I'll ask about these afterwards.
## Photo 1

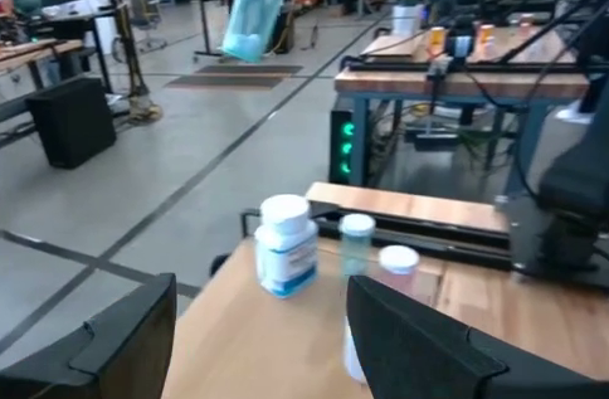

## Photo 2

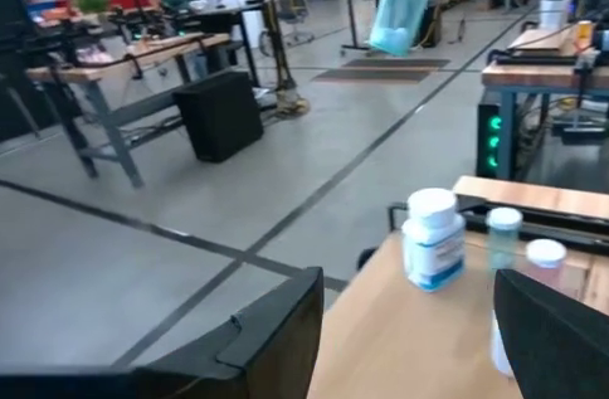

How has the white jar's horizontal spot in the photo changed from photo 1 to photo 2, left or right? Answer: right
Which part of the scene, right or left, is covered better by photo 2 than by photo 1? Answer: left
